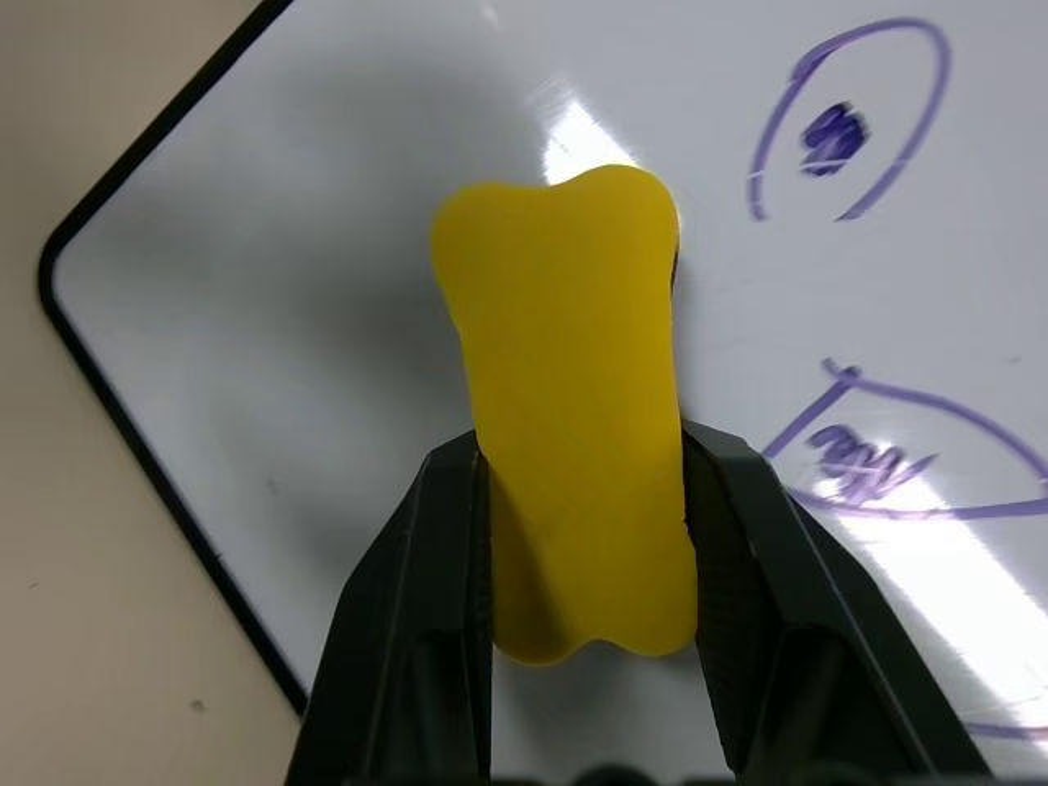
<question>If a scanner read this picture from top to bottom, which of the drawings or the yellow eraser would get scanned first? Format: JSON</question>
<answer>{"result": "the drawings"}</answer>
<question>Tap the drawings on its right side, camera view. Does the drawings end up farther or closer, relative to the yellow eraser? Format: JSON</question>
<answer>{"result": "closer"}</answer>
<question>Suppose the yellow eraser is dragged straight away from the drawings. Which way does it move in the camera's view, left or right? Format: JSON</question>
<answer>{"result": "left"}</answer>
